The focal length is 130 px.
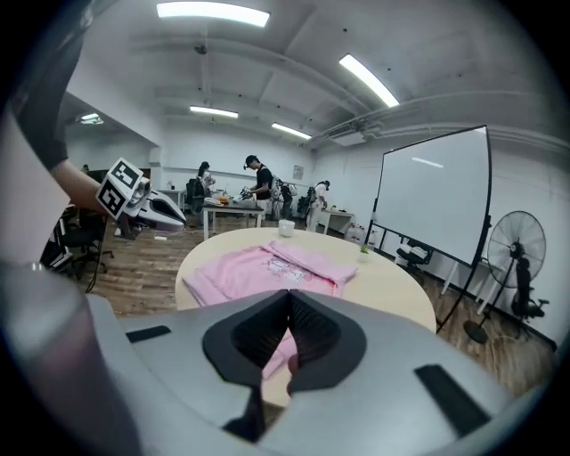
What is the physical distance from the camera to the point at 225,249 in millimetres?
524

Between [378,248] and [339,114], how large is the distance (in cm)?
368.3

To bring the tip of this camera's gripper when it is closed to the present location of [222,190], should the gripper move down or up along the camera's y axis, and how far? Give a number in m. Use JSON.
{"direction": "up", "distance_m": 0.703}

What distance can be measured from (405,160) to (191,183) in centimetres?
523.4

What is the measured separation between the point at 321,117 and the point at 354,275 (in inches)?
174.36

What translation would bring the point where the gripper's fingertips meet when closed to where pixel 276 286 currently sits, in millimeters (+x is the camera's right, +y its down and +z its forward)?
(-30, 118, 247)

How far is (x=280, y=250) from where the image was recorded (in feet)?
1.87

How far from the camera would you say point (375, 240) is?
2900 millimetres

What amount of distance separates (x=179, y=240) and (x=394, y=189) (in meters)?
3.24

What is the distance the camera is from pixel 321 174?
5112 millimetres

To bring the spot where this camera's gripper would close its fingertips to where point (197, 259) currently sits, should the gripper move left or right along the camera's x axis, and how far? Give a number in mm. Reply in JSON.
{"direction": "left", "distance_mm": 314}

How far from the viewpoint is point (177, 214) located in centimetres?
24.9

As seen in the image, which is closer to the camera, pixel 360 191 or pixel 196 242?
pixel 196 242

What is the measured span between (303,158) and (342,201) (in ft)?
8.58

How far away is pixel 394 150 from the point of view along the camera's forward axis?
114.5 cm

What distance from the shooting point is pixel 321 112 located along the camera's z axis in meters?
3.07

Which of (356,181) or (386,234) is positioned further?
(356,181)

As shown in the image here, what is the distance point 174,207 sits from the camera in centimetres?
25.1

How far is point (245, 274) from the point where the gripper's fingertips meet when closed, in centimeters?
31.0

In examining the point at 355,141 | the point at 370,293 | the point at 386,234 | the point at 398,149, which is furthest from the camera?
the point at 355,141

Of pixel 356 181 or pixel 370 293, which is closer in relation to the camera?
pixel 370 293

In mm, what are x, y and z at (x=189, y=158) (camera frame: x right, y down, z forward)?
(-3353, -2231, 3595)

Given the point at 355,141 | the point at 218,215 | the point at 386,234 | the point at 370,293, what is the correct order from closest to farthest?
1. the point at 370,293
2. the point at 386,234
3. the point at 355,141
4. the point at 218,215

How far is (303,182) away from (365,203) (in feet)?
9.72

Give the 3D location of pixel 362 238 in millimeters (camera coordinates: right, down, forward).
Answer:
(1779, 329, 3077)

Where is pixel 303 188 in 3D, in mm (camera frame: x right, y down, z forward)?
(580, -1579, 5671)

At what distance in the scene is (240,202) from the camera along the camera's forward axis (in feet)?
6.84
